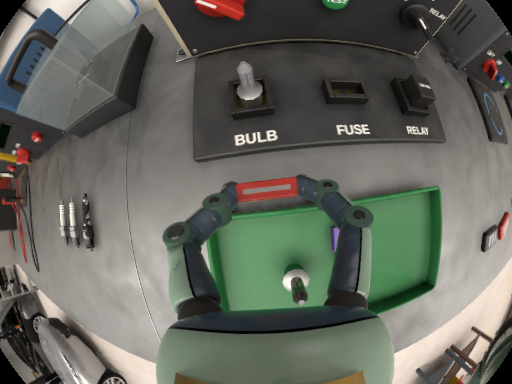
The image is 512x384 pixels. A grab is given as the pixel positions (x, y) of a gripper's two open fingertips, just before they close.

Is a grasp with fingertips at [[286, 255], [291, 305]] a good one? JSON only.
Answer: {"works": true}

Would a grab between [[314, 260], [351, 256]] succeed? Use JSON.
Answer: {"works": false, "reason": "misses"}

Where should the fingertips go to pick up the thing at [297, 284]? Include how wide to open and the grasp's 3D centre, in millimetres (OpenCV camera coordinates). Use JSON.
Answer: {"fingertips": [[276, 286], [315, 275]], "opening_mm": 32, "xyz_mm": [31, 70, 127]}

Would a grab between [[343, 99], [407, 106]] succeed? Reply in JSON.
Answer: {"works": false, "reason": "finger_hits_object"}

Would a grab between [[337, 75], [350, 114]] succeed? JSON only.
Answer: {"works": true}

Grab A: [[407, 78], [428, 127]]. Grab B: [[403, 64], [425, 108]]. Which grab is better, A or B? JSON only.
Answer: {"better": "A", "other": "blocked"}

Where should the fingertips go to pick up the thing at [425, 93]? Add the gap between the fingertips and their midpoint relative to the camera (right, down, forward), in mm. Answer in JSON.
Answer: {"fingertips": [[404, 75], [424, 124]], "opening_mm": 63, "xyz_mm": [179, -105, 127]}

